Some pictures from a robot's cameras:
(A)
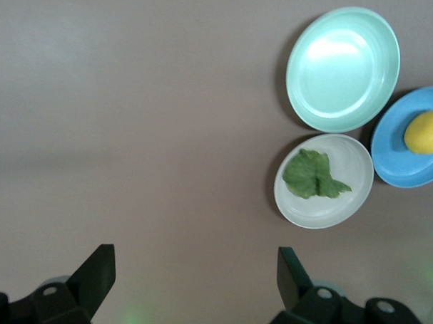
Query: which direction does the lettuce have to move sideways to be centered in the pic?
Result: left
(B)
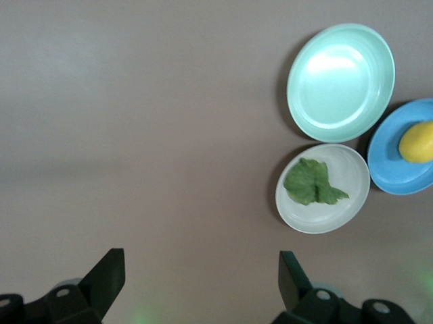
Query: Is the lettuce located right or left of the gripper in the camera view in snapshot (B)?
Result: right
